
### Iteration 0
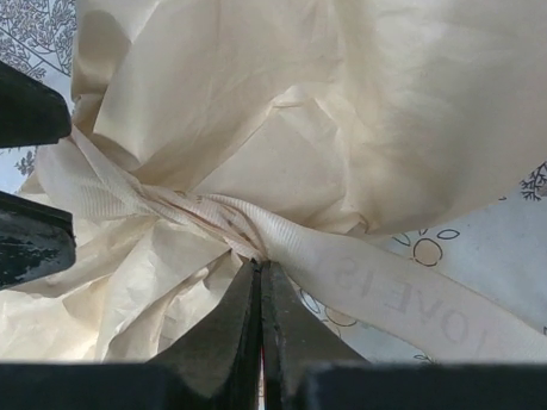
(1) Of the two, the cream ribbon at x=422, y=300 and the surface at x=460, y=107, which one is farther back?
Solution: The cream ribbon at x=422, y=300 sits farther back.

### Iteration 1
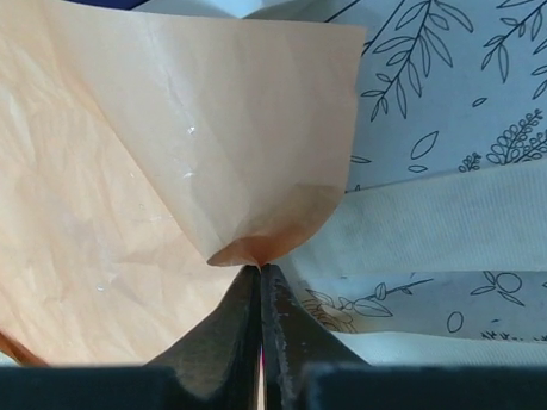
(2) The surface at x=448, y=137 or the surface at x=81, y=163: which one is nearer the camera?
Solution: Pretty sure it's the surface at x=448, y=137.
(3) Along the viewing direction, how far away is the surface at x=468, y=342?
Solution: Its depth is about 13.6 cm.
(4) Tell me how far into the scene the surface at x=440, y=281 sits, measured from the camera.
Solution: I'd say 13.7 cm.
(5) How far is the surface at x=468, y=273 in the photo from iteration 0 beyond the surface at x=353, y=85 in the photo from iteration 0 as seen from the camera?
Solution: 3.4 cm, approximately.
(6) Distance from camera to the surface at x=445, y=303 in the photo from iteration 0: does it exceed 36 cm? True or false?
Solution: false
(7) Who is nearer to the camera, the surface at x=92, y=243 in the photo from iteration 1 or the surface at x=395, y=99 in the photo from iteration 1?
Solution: The surface at x=395, y=99 in the photo from iteration 1 is nearer the lens.
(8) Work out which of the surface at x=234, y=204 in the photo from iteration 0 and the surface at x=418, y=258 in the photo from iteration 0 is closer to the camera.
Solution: The surface at x=234, y=204 in the photo from iteration 0, it seems.
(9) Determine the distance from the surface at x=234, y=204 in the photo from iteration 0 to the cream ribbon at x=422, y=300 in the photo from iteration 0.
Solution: Roughly 6.2 cm in a straight line.
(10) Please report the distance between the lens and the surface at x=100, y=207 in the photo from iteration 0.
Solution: 13.9 cm from the camera.
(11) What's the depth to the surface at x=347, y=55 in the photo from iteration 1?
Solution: Close to 11.7 cm.
